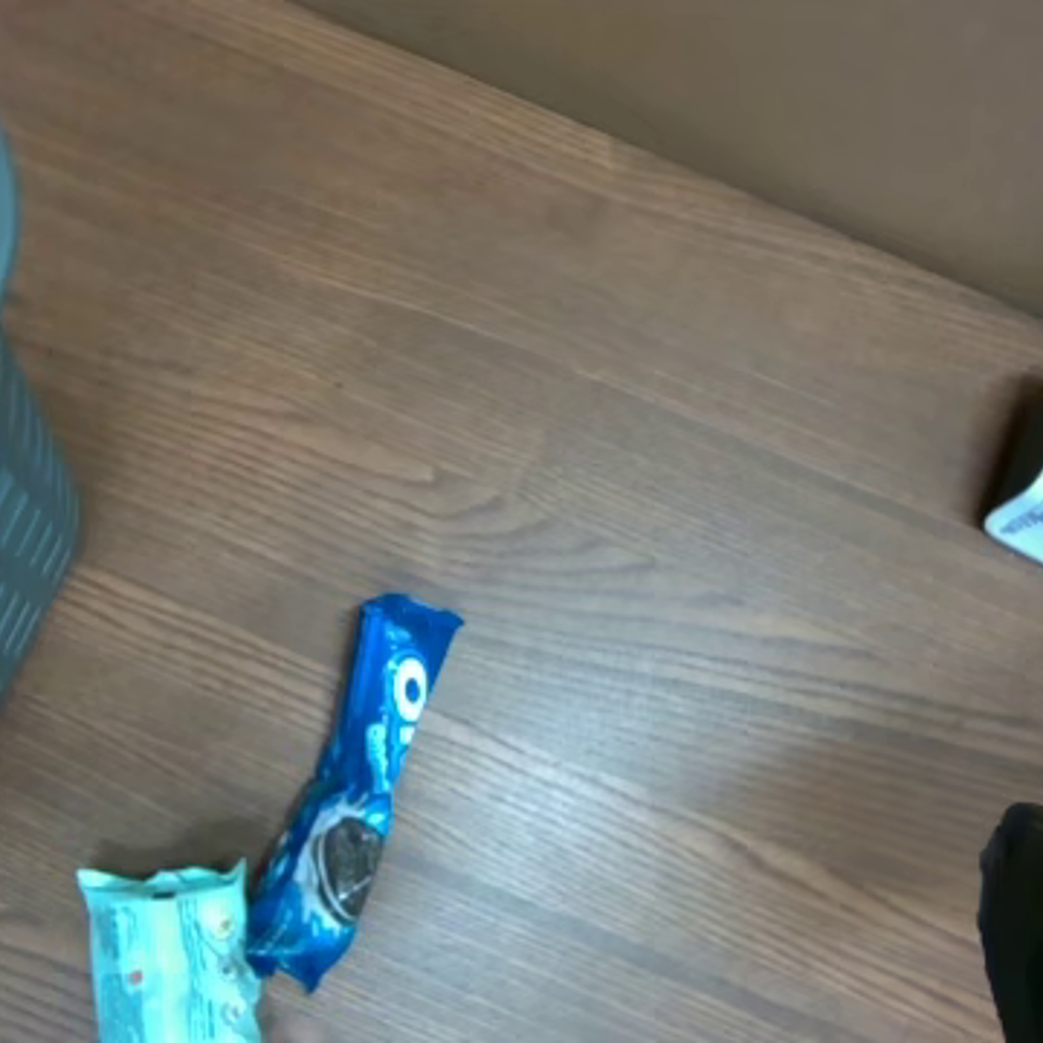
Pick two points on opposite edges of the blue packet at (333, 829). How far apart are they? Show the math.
Real size ≈ 17.8 cm
Edge pixels: (285, 968), (413, 602)
Apparent size = √((413 - 285)² + (968 - 602)²) = 388 px
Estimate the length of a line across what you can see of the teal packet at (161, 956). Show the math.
Real size ≈ 6.6 cm
Edge pixels: (95, 960), (245, 951)
Apparent size = √((245 - 95)² + (960 - 951)²) = 150 px
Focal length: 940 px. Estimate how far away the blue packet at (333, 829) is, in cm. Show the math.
Depth = focal length × real size / apparent size = 940 × 17.8 / 388 = 43.1 cm
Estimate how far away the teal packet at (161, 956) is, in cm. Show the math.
Depth = focal length × real size / apparent size = 940 × 6.6 / 150 = 41.4 cm
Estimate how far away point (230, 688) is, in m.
0.475
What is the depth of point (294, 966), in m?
0.423
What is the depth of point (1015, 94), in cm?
48.1
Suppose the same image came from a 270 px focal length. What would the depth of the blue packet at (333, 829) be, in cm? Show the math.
Depth = focal length × real size / apparent size = 270 × 17.8 / 388 = 12.4 cm
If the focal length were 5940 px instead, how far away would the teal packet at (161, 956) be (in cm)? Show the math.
Depth = focal length × real size / apparent size = 5940 × 6.6 / 150 = 261.4 cm
